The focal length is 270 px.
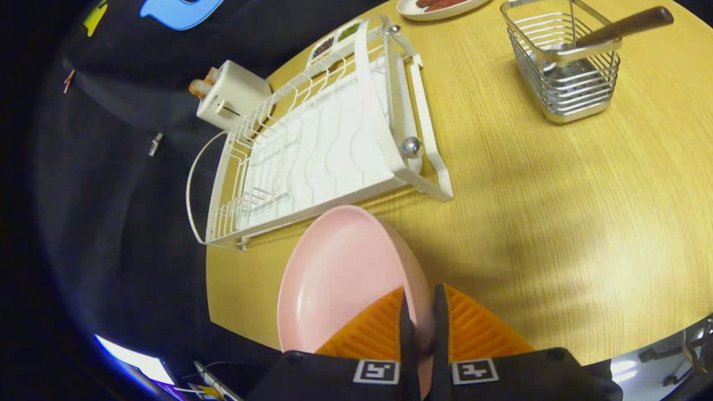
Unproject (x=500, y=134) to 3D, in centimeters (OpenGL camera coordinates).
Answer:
(13.3, 7.2, -22.0)

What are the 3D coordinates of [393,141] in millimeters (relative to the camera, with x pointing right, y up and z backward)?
(22, 42, -164)

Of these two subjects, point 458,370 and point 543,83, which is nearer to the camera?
point 458,370

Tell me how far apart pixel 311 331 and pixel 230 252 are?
36.3 cm

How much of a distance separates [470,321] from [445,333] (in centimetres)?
1.4

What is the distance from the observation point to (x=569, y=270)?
0.488ft

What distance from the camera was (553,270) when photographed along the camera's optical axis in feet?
0.518

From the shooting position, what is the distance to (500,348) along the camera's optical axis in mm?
73

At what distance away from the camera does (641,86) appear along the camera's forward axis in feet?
0.395

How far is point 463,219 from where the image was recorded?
0.729ft

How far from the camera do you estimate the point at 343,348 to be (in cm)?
8.9

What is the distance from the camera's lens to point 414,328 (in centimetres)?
10.1

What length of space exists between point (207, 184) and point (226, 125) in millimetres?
476

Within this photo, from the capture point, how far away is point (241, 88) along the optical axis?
509 mm

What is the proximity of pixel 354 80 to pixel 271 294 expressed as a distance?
1.296ft

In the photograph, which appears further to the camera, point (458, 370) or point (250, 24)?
point (250, 24)

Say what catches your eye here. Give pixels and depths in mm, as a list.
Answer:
- pink plate (336, 278): 230 mm
- spoon (610, 33): 63 mm
- wooden worktop (593, 204): 147 mm
